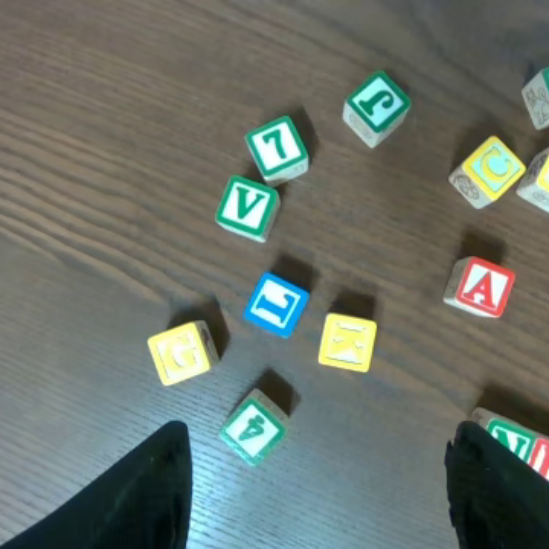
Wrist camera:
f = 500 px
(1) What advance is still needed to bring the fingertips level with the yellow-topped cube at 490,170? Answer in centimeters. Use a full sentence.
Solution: The forward offset of the yellow-topped cube at 490,170 from the gripper's fingertips along the gripper's axis is 22.5 cm.
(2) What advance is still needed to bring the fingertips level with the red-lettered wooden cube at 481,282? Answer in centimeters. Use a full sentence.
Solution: The forward offset of the red-lettered wooden cube at 481,282 from the gripper's fingertips along the gripper's axis is 19.3 cm.
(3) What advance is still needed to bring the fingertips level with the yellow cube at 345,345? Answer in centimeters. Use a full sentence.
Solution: The forward offset of the yellow cube at 345,345 from the gripper's fingertips along the gripper's axis is 17.4 cm.
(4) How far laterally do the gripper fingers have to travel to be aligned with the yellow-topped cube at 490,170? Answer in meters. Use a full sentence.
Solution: The left/right gap between the gripper fingers and the yellow-topped cube at 490,170 measures 0.105 m to the right.
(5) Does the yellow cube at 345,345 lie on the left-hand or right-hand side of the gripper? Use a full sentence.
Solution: Relative to the gripper, the yellow cube at 345,345 is on the right.
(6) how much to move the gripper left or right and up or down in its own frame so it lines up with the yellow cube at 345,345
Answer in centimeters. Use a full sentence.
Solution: To line the gripper up with the yellow cube at 345,345 in its own frame, it should move 1.8 cm to the right and 9.4 cm down.
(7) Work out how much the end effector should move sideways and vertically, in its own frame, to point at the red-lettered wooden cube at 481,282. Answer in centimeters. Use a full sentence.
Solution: The in-plane displacement from the gripper axis to the red-lettered wooden cube at 481,282 amounts to 9.9 cm to the right and 6.2 cm down.
